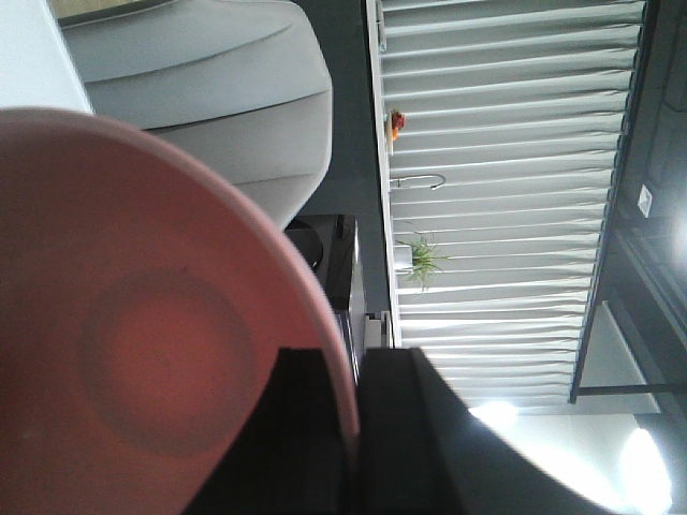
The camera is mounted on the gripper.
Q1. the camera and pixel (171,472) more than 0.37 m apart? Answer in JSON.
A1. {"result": false}

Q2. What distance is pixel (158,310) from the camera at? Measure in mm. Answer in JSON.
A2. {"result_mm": 165}

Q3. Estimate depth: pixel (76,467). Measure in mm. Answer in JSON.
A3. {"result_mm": 161}

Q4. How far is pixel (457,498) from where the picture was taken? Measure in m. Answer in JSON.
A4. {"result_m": 0.070}

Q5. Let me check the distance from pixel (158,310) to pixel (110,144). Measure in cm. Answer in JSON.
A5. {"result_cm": 5.9}

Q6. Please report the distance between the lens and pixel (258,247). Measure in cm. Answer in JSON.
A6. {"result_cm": 14.1}

